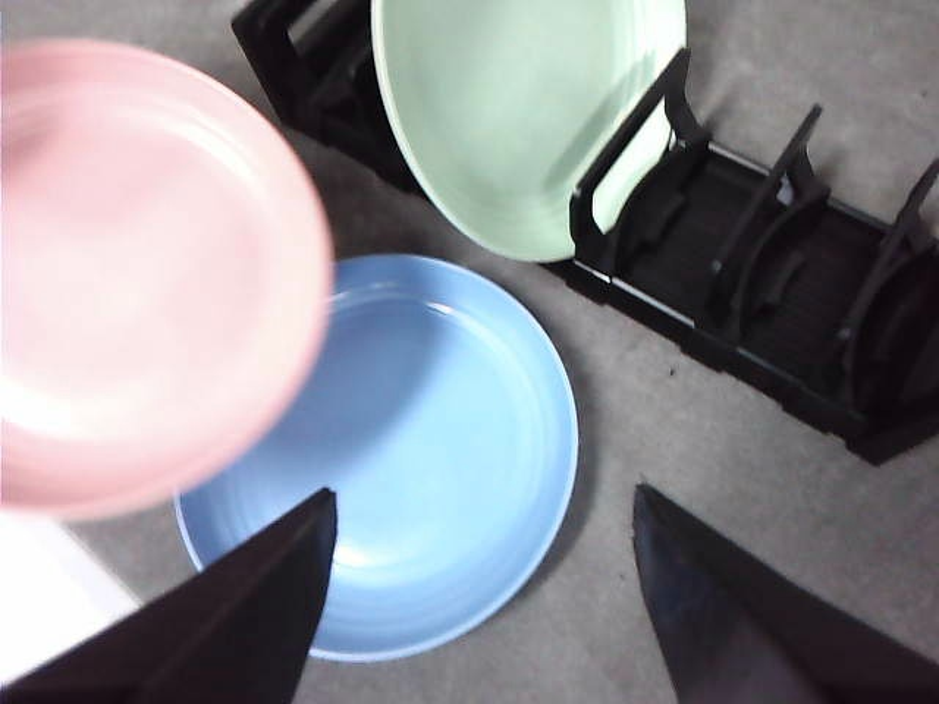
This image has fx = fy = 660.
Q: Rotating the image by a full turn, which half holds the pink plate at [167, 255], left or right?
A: Left.
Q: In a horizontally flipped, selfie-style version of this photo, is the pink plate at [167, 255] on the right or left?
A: Right.
